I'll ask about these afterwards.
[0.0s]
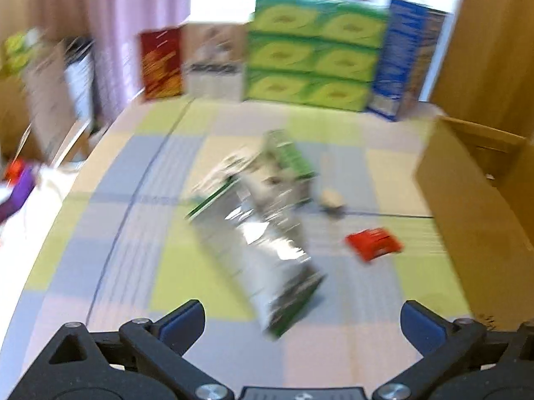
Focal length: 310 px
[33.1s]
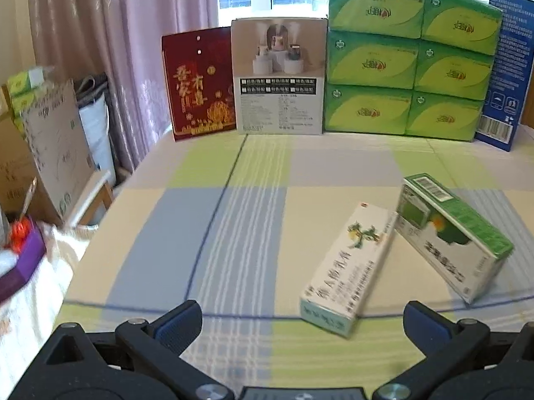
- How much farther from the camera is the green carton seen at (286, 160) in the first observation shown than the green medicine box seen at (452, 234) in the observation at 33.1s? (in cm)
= 18.4
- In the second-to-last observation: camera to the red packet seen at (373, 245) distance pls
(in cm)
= 38.3
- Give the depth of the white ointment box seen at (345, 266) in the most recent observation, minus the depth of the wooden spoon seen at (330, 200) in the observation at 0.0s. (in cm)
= -20.8
